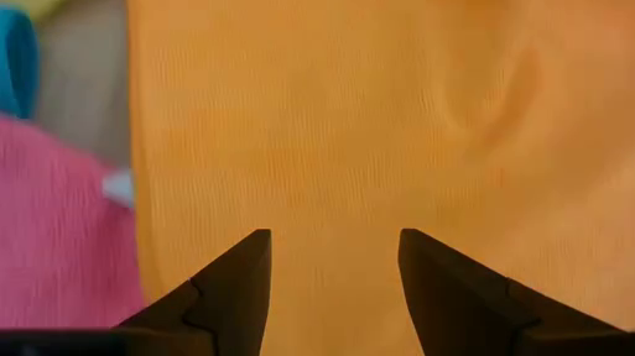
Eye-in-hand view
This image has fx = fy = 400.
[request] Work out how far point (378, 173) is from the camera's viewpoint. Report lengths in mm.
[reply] approx. 192 mm
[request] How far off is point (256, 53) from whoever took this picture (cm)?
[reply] approx. 19.6 cm
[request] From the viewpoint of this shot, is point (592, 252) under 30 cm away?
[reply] yes
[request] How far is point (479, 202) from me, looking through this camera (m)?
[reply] approx. 0.199 m
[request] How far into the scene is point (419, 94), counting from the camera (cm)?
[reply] approx. 20.3 cm
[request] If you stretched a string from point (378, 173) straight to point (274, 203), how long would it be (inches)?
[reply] approx. 2.0 in
